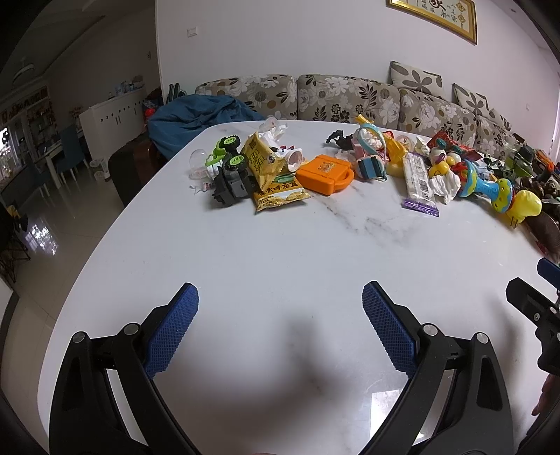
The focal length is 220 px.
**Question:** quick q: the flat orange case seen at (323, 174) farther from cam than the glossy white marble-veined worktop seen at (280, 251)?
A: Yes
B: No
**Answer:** A: Yes

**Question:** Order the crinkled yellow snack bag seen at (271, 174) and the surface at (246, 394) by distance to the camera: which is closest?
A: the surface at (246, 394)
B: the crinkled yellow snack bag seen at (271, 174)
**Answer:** A: the surface at (246, 394)

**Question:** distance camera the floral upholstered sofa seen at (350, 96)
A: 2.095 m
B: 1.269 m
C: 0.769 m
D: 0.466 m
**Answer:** B: 1.269 m

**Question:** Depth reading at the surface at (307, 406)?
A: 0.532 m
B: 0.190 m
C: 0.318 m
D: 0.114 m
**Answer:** D: 0.114 m

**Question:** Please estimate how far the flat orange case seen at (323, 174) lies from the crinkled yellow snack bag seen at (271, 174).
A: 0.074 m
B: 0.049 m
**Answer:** A: 0.074 m

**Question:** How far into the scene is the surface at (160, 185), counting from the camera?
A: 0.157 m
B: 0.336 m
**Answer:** B: 0.336 m

